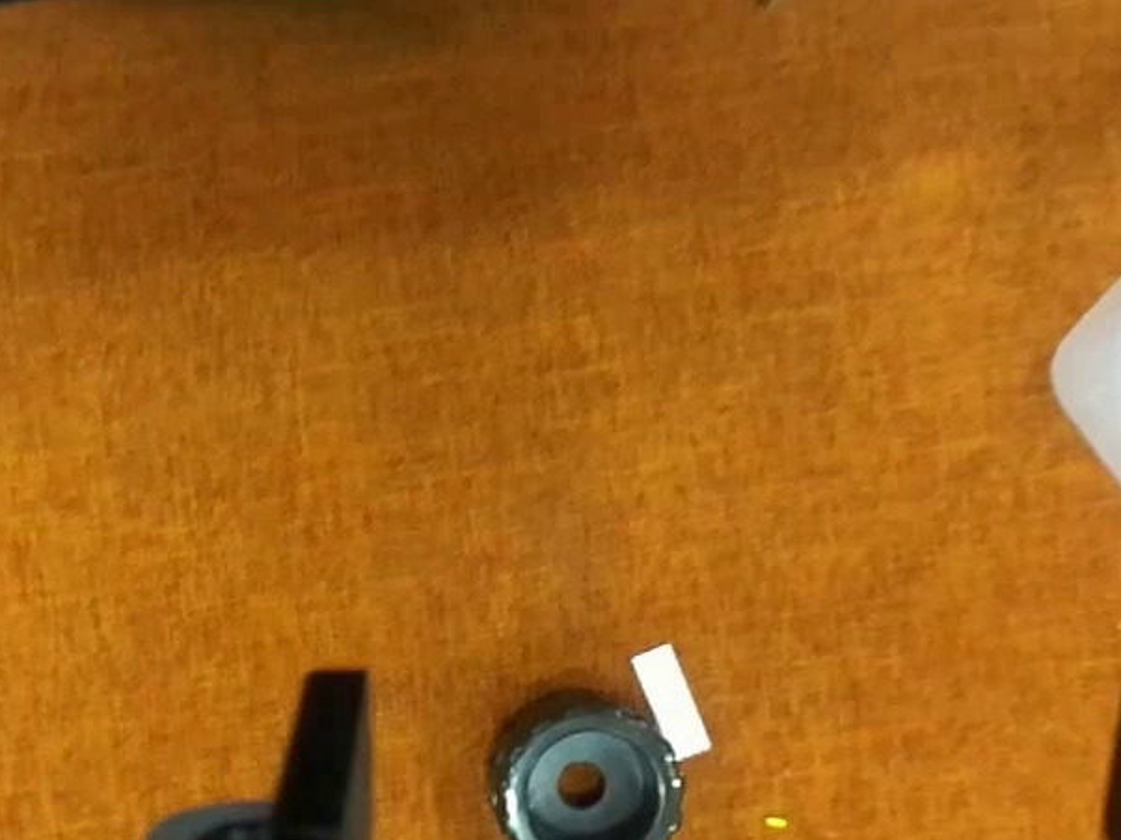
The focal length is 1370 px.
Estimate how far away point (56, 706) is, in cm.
42.3
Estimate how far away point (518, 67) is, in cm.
44.1
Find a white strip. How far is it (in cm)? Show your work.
Location: (656, 665)
Opposite edges: (650, 651), (692, 756)
Size in pixels = sqrt((692 - 650)^2 + (756 - 651)^2) = 113 px
Physical size ≈ 3.7 cm
Depth = focal length * physical size / size in pixels = 1370 * 3.7 / 113 = 44.9 cm
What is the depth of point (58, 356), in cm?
42.4
